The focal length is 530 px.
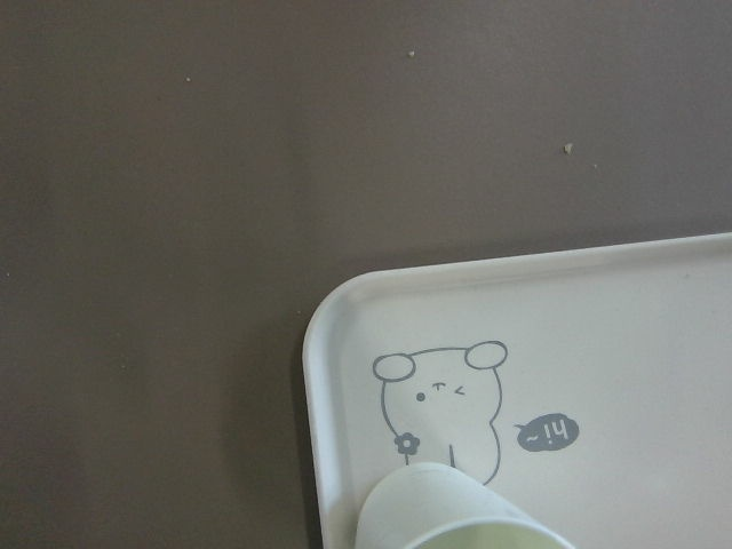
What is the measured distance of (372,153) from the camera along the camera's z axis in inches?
9.14

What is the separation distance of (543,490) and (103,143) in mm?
240

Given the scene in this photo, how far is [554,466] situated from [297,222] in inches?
6.13

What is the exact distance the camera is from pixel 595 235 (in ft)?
0.797

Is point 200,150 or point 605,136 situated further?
point 605,136

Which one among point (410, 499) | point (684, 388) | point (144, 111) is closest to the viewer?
point (410, 499)

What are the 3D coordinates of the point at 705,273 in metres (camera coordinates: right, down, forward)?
(0.158, -0.002, 0.247)

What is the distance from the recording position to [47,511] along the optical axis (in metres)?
0.212

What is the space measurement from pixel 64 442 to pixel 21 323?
0.051 metres

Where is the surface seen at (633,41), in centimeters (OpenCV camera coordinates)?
(12.5, -11.1, 24.9)

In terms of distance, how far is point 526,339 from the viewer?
0.236 metres

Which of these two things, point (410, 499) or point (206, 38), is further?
point (206, 38)

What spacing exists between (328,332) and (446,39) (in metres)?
0.140

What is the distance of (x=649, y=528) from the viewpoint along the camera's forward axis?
9.43 inches

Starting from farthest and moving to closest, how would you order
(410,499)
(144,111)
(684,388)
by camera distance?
(684,388) → (144,111) → (410,499)

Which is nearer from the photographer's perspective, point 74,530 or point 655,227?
point 74,530

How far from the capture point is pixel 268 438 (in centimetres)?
22.2

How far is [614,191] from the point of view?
0.245 meters

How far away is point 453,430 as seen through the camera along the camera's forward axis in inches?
9.05

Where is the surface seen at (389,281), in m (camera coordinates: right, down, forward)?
(0.010, 0.002, 0.228)

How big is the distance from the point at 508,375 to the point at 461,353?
2.4 cm

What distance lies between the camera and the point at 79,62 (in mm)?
220

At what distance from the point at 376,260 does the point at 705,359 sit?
0.160m
